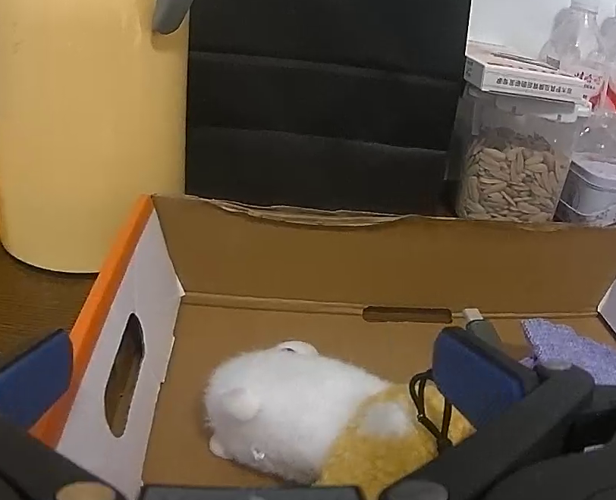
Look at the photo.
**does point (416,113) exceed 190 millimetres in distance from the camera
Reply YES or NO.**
YES

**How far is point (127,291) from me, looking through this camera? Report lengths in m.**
0.242 metres

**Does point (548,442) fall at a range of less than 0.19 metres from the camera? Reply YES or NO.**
YES

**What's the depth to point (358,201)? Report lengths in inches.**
19.4 inches

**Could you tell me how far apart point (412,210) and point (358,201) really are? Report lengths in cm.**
5.0 centimetres

